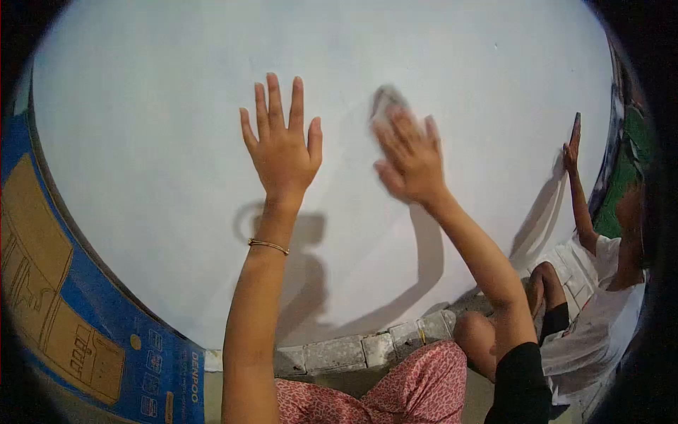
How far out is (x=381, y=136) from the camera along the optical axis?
0.28 metres

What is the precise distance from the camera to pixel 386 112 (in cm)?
26.5

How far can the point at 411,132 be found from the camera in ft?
0.90

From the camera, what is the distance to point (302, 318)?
21.90 inches

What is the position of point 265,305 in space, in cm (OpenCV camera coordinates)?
(-7.4, 10.9, 23.8)

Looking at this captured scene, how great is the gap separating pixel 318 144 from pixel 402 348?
71.4cm

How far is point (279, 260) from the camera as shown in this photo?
272mm

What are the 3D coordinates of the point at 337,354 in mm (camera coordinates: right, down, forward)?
(38, 494, 646)

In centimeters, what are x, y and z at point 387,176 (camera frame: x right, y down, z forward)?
(9.1, -5.7, 31.5)

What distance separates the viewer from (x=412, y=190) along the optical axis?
1.018 ft

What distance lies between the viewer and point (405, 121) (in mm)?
270

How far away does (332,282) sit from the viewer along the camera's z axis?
1.588 ft

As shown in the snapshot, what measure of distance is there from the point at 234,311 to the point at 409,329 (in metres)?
0.67

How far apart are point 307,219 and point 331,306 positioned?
0.991ft

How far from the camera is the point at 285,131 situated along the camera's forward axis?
0.25 meters

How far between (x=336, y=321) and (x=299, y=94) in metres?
0.60
